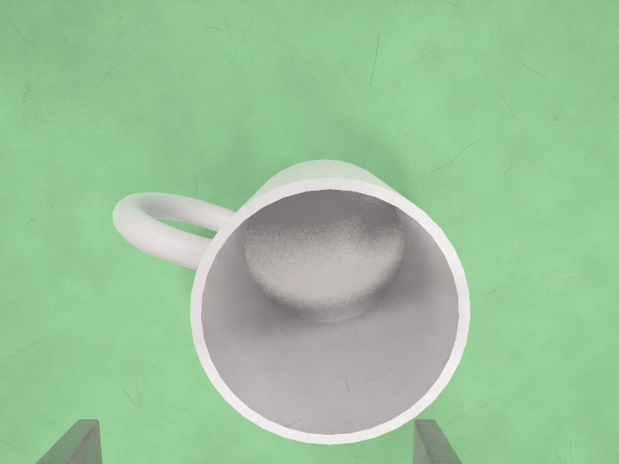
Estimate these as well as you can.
**Question:** From this vantage point, how far off is the spot at (235, 101)?
**Answer:** Approximately 22.1 cm.

**Question:** At what distance from the camera does the spot at (139, 326) appear?
**Answer:** That's 24.1 cm.

**Question:** Can you tell if the mug at (315, 299) is more than 60 cm away from the camera? (Y/N)
**Answer:** N

**Question:** Can you tell how much farther the camera is from the spot at (370, 58) than from the spot at (422, 293)?
**Answer:** Looks like 3.2 cm.

**Question:** Give me the depth of the spot at (257, 442).
**Answer:** Around 25.1 cm.

